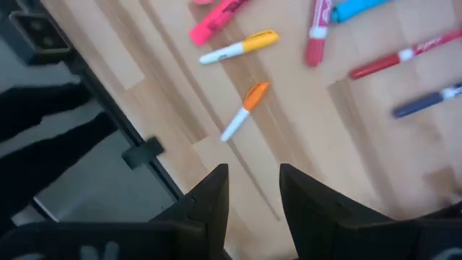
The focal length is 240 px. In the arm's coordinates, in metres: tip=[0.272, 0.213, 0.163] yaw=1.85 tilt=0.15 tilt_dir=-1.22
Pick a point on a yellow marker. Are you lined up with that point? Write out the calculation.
Yellow marker: at (265, 38)
Where the gripper would land: (264, 95)
Offset right in the image ≈ -0.002 m
Offset up in the image ≈ 0.059 m
Image right, in the arm's axes = (cos(yaw), sin(yaw)) = (cos(1.85), sin(1.85)) = (-0.276, 0.961)
Image up, in the arm's axes = (-sin(yaw), cos(yaw)) = (-0.961, -0.276)
Move = offset right * image right + offset up * image up = -0.002 * (-0.276, 0.961) + 0.059 * (-0.961, -0.276) = (-0.056, -0.018) m
Goal = tip + move = (0.272, 0.213) + (-0.056, -0.018) = (0.216, 0.195) m
Length of the move = sqrt((-0.056)^2 + (-0.018)^2) = 0.059 m
Lined up (within 0.02 m)? 0.059 >= 0.02, so no
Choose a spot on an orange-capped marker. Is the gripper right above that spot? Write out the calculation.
Orange-capped marker: at (253, 100)
Where the gripper would land: (264, 95)
Offset right in the image ≈ -0.012 m
Offset up in the image ≈ -0.006 m
Image right, in the arm's axes = (cos(yaw), sin(yaw)) = (cos(1.85), sin(1.85)) = (-0.276, 0.961)
Image up, in the arm's axes = (-sin(yaw), cos(yaw)) = (-0.961, -0.276)
Move = offset right * image right + offset up * image up = -0.012 * (-0.276, 0.961) + (-0.006) * (-0.961, -0.276) = (0.009, -0.010) m
Goal = tip + move = (0.272, 0.213) + (0.009, -0.010) = (0.281, 0.203) m
Length of the move = sqrt(0.009^2 + (-0.010)^2) = 0.013 m
Lined up (within 0.02 m)? 0.013 < 0.02, so yes
